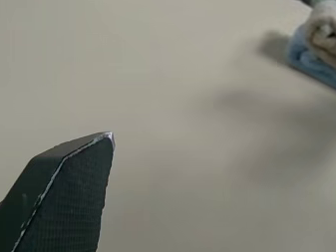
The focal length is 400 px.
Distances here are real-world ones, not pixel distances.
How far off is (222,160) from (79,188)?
21.4 centimetres

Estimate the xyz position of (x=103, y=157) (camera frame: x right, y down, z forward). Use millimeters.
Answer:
(-15, 8, 98)

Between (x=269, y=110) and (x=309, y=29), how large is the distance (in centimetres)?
15.7

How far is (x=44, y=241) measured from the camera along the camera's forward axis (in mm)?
68

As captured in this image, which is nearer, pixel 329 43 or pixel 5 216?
pixel 5 216

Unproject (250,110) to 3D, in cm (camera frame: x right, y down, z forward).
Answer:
(7.8, -1.4, 36.6)

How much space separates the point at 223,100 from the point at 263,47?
0.196 m

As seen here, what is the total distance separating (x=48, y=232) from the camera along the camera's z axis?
0.228ft

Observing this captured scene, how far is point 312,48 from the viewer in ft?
1.552

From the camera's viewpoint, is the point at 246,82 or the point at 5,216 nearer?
the point at 5,216

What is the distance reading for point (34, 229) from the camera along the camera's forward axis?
0.065 metres

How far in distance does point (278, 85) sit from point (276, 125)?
100 mm

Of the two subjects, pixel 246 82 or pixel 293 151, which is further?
pixel 246 82

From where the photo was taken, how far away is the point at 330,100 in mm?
451

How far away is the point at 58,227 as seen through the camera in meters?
0.073

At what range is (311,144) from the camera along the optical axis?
13.69 inches

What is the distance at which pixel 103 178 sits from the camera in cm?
9.9
